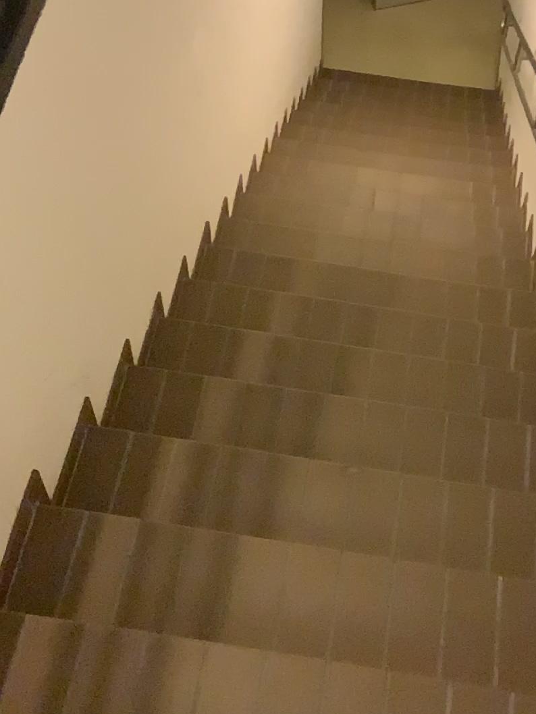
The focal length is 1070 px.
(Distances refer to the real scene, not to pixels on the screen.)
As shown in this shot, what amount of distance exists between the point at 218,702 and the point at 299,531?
0.56 meters

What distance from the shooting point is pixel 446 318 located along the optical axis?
3435mm

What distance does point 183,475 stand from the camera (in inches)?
97.1

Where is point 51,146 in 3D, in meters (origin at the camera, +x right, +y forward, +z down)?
(-0.40, 2.02, -0.39)

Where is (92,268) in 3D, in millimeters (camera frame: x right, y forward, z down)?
(-391, 2422, -200)

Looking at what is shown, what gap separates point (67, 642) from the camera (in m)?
1.94

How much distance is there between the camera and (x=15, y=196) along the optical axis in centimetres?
187

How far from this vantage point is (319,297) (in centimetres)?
348

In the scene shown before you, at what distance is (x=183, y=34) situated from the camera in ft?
9.65

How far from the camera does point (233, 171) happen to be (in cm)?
415

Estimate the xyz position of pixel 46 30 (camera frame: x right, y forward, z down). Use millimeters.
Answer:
(-385, 1877, -570)

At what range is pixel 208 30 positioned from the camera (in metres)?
3.28

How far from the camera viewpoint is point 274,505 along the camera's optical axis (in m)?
2.41
